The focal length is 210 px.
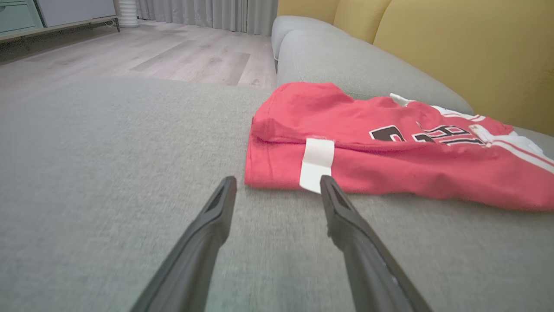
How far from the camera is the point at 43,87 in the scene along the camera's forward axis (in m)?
1.040

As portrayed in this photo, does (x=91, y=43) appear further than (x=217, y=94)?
Yes

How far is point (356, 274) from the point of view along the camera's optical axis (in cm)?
6.9

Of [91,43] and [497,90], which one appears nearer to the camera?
[497,90]

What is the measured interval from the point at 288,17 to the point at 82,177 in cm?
248.9

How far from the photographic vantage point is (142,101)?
27.3cm

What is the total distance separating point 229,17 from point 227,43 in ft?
3.455

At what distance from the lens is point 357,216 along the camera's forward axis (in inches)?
3.13

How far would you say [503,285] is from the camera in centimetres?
13.4

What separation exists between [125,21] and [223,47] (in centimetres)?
130.8

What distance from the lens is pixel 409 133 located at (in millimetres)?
256

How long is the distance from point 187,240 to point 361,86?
0.605 m

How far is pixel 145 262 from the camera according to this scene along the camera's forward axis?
121 millimetres

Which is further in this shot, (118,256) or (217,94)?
(217,94)

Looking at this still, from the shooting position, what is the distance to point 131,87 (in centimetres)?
31.4

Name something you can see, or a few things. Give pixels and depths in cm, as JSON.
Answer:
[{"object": "yellow backrest", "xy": [467, 47], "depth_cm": 70.6}]

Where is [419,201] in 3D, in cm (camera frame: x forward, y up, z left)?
(17.9, -3.1, -12.2)

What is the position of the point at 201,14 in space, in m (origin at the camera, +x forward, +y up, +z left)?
(3.041, 2.211, 1.112)
